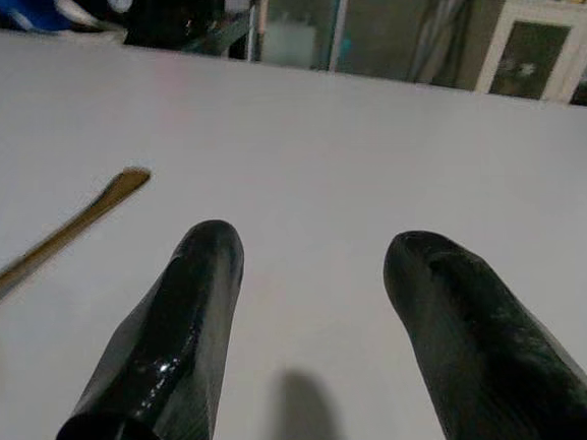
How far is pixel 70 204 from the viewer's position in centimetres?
20.6

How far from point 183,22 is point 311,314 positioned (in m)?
0.917

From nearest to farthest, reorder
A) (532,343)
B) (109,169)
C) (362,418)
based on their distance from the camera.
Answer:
(532,343) → (362,418) → (109,169)

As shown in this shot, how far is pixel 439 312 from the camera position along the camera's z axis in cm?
7.6

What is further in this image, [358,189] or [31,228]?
[358,189]

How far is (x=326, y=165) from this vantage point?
0.294 meters

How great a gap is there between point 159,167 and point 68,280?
11.0cm

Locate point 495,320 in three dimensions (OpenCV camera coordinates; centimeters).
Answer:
(3.2, 1.6, 6.5)

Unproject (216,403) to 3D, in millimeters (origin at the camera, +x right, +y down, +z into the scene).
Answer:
(-15, 35, 78)

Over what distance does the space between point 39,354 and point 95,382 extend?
0.087m

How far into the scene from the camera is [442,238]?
0.094 metres

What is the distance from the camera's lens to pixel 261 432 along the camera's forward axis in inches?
4.61

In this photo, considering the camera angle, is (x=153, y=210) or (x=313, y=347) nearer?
(x=313, y=347)

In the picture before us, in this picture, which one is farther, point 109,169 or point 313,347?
point 109,169

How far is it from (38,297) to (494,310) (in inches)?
6.01

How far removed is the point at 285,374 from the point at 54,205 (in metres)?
0.147

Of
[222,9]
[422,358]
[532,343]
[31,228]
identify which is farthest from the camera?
[222,9]

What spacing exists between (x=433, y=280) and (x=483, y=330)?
16 millimetres

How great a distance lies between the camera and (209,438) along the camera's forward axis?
0.234 feet

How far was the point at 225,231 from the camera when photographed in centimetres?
9.6

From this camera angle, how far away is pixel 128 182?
231mm

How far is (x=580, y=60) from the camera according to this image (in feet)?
4.705

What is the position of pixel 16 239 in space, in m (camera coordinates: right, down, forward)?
(-0.121, 0.008, 0.177)
